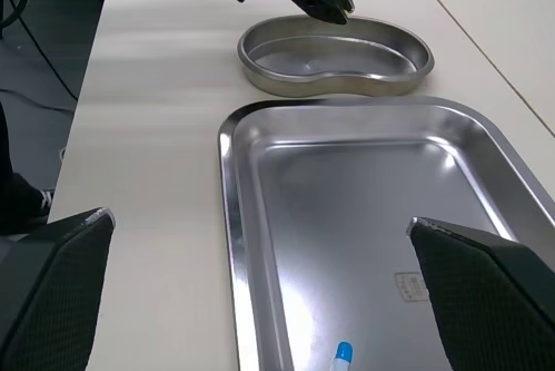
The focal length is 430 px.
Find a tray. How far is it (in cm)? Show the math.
Location: (295, 55)
Endpoints: (239, 56), (432, 56)
Apparent span = 432 - 239 = 193 px
Real span ≈ 17.7 cm
Distance from the camera = focal length × real span / apparent span = 430 × 17.7 / 193 = 39.4 cm
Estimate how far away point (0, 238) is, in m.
0.418
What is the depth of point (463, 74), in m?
0.408
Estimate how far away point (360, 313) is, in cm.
25.0
